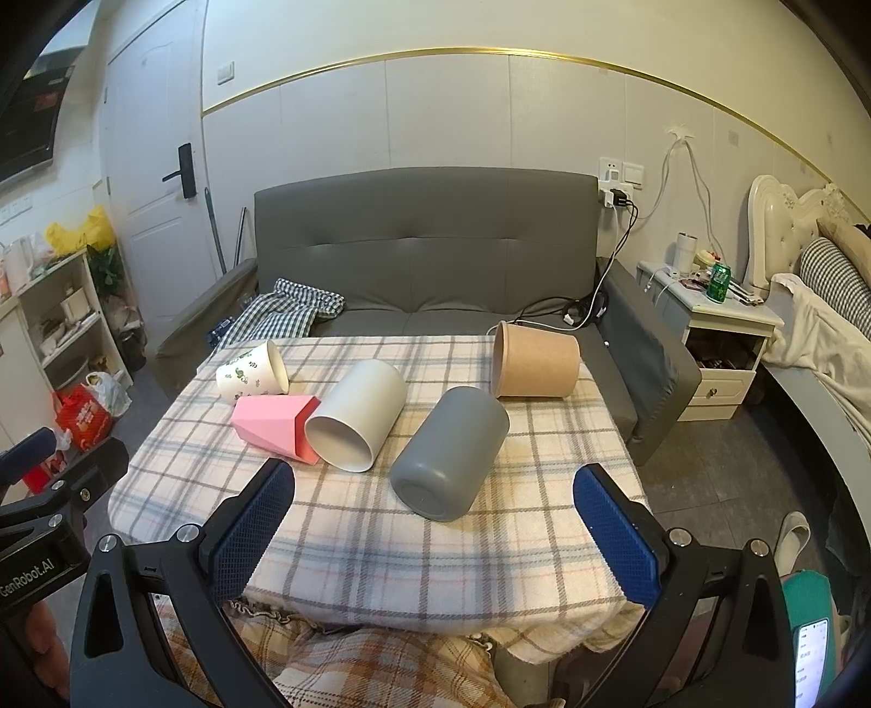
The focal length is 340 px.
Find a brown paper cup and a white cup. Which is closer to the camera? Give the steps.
Brown paper cup: at (533, 362), depth: about 34.2 cm
White cup: at (355, 416), depth: about 27.8 cm
Depths: 27.8 < 34.2
Closer to the camera: white cup
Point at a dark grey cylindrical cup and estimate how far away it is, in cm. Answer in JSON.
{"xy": [440, 472], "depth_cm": 22.9}
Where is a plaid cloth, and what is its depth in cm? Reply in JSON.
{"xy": [282, 313], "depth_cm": 93.2}
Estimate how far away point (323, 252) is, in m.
1.024
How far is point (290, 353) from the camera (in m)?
0.489
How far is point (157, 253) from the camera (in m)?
1.210
